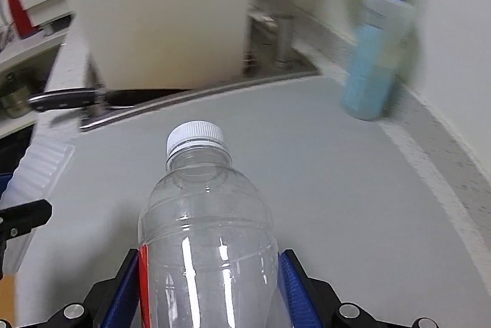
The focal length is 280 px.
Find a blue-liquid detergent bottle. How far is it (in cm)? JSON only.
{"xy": [386, 24], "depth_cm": 23.1}
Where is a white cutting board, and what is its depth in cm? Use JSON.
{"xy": [164, 26], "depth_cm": 33.4}
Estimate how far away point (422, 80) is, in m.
0.275
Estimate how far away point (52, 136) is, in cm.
37.8
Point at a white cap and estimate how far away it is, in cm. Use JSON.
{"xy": [190, 134], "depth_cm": 13.1}
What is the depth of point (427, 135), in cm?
28.9
